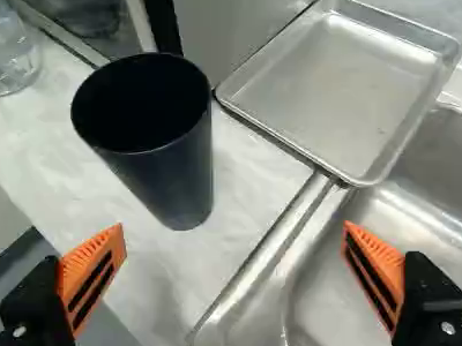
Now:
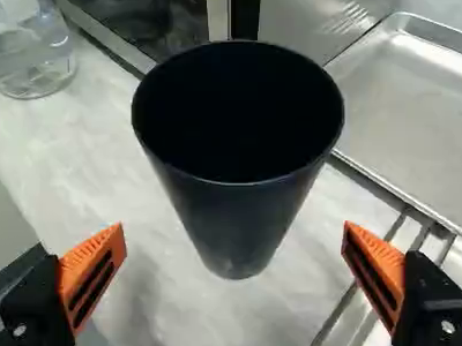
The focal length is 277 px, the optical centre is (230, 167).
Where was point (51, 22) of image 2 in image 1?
[11, 26]
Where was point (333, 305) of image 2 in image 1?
[257, 240]
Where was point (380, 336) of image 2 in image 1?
[291, 258]
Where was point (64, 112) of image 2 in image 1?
[33, 106]
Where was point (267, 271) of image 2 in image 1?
[206, 222]
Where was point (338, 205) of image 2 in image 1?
[266, 169]
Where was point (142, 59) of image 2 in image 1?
[94, 54]
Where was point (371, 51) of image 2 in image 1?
[306, 30]
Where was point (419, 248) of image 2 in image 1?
[326, 196]
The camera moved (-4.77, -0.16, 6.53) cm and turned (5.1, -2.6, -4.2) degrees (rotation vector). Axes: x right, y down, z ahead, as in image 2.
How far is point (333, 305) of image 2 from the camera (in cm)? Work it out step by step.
Match in image 1: (257, 240)
Lens distortion: small
With the camera's turn undone = (257, 240) rotated by (-5.1, 2.6, 4.2) degrees = (264, 270)
Disparity in x = 264 - 333 = -69 px
Pixels from centre = 264 - 230 = 34 px
Depth = (focal length * move right - pixels from centre * move ahead) / disparity = (277 * (-4.77) - 34 * 6.53) / (-69) = (-1321.29 - 222.02) / (-69) = -1543.31 / (-69) = 22.4 cm
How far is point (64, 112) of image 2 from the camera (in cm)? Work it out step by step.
Match in image 1: (33, 106)
Lens distortion: small
With the camera's turn undone = (33, 106) rotated by (-5.1, 2.6, 4.2) degrees = (58, 120)
Disparity in y = 120 - 112 = 8 px, too small to triangulate
Depth by eye: about 35.1 cm
